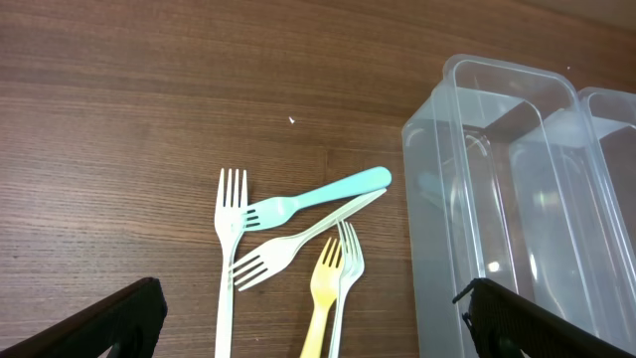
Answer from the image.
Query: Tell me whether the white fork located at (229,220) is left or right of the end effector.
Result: The white fork located at (229,220)? left.
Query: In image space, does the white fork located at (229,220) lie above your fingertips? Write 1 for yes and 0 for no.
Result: 1.
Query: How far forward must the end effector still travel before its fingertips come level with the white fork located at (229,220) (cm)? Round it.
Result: Approximately 16cm.
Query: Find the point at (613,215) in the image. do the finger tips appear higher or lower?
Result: The finger tips are lower in the image.
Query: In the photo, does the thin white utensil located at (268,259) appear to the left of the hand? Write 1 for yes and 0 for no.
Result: 1
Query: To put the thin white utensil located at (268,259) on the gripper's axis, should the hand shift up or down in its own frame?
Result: It's down.
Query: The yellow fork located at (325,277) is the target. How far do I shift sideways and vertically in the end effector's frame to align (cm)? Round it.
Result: You'd move 1cm right and 12cm down.
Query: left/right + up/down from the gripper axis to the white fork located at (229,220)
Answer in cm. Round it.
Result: The gripper should go 7cm left and 8cm down.
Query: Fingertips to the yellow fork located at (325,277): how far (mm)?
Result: Approximately 186mm.
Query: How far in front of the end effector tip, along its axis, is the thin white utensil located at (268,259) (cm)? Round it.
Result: That'd be 14cm.
